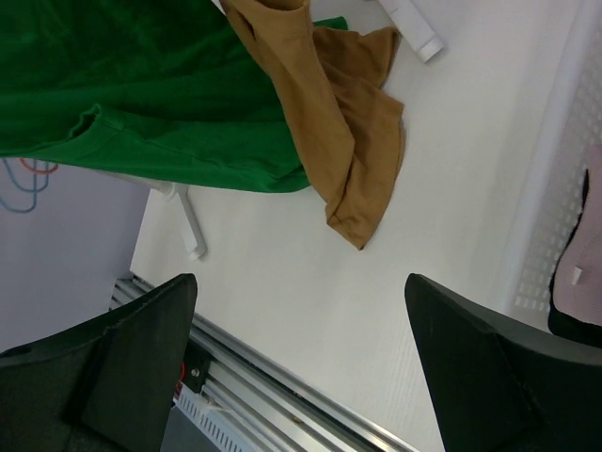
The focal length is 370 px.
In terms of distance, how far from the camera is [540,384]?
2.55 inches

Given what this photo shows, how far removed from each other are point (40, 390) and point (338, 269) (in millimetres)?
429

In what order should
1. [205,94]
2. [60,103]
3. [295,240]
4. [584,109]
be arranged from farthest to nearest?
[295,240] → [205,94] → [60,103] → [584,109]

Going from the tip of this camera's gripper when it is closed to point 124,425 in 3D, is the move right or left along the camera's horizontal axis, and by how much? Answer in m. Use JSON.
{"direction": "left", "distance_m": 0.042}

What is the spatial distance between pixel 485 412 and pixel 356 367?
1.240ft

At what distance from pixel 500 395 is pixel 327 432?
42.7 cm

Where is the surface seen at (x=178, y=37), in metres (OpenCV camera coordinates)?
(-0.133, -0.203, 0.385)

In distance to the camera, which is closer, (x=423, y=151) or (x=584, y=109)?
(x=584, y=109)

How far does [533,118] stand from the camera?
0.361 meters

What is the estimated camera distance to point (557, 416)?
62 mm

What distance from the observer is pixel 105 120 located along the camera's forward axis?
341mm

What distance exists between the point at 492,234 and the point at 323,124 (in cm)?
22.1

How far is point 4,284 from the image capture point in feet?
2.351

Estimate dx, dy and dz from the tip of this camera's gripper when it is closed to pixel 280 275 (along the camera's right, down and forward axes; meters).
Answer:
(-0.033, 0.047, 0.394)

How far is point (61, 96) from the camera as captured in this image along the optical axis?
1.117ft

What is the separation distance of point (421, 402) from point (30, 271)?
779 millimetres

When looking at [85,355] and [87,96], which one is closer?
[85,355]

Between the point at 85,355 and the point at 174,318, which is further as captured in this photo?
the point at 174,318

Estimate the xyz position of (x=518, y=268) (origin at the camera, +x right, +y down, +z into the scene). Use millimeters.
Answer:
(151, 27, 258)

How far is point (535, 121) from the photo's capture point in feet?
1.179

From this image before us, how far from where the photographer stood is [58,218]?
2.512 feet

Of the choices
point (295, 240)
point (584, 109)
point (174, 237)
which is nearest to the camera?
point (584, 109)

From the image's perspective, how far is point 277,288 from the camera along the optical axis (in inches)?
21.44

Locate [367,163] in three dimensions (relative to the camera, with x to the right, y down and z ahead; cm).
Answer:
(7.9, -8.5, 46.7)

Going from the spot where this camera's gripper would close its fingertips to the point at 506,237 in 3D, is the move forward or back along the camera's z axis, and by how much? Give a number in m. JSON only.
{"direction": "forward", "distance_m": 0.211}

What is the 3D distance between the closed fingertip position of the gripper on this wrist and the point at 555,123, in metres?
0.228

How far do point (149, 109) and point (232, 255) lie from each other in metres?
0.293
